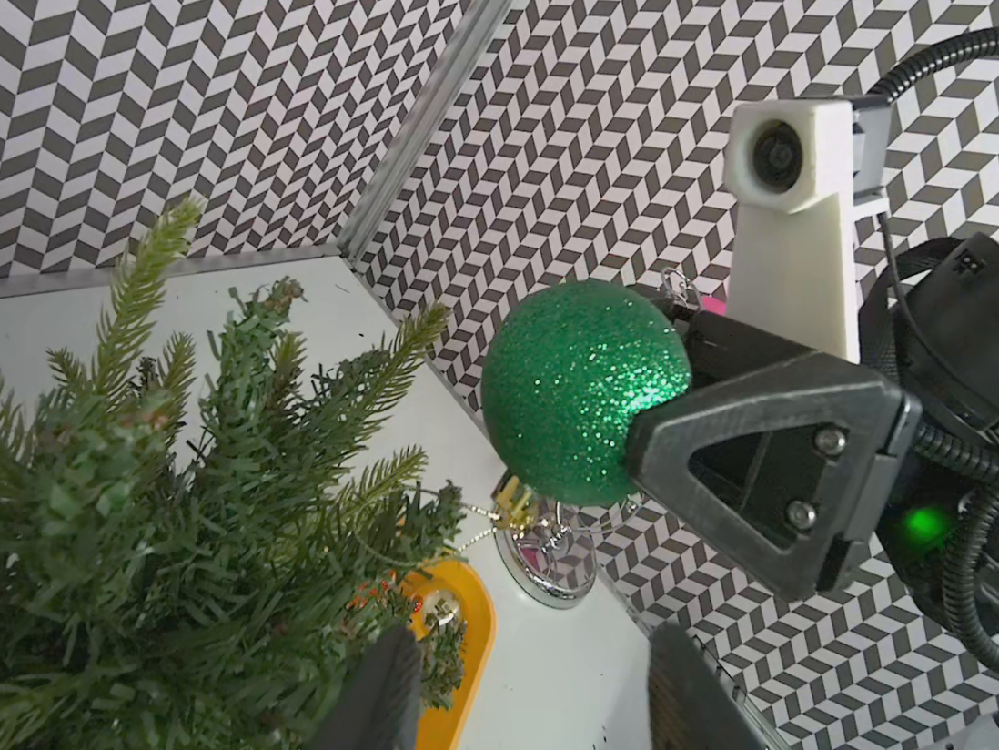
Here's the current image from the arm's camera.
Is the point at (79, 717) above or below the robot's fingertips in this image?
below
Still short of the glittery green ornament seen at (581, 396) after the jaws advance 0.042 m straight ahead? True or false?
true
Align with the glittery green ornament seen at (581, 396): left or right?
right
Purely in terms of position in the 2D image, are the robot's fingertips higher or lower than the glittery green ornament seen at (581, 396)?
lower
